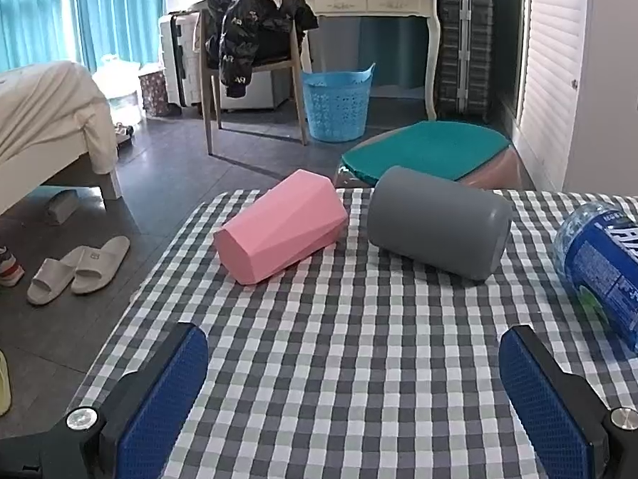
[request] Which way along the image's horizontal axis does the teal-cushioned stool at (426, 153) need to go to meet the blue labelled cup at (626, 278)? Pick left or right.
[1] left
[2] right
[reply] 2
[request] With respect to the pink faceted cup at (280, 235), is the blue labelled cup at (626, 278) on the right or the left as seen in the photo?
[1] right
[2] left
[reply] 1
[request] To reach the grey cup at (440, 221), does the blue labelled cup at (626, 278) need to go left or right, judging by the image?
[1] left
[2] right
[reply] 1
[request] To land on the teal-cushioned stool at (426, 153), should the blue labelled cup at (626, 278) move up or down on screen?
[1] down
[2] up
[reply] 2
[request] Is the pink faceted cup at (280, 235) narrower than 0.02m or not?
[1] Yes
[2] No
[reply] 2
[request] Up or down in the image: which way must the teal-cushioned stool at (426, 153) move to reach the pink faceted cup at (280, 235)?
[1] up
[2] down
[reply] 2
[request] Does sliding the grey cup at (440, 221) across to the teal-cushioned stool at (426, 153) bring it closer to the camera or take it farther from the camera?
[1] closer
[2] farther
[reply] 2
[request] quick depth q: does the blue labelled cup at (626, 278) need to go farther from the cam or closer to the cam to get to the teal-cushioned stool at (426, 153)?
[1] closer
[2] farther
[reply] 2
